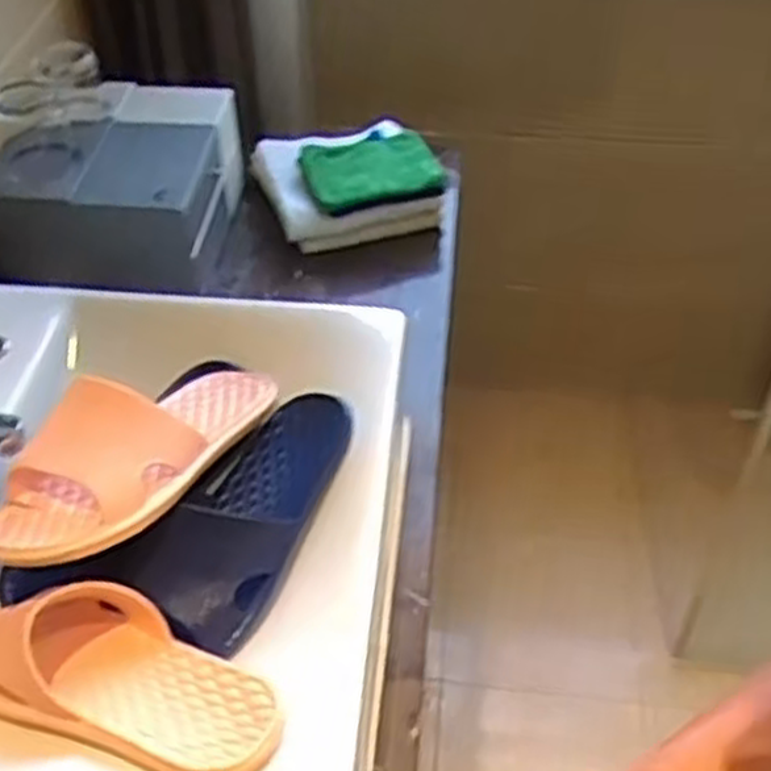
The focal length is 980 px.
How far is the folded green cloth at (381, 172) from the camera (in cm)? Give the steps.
Edges: (304, 186), (439, 159)
True span ≈ 15.7 cm
Span in pixels = √((439 - 304)² + (186 - 159)²) = 138 px
Depth = focal length · true span / span in pixels = 980 · 15.7 / 138 = 111.5 cm
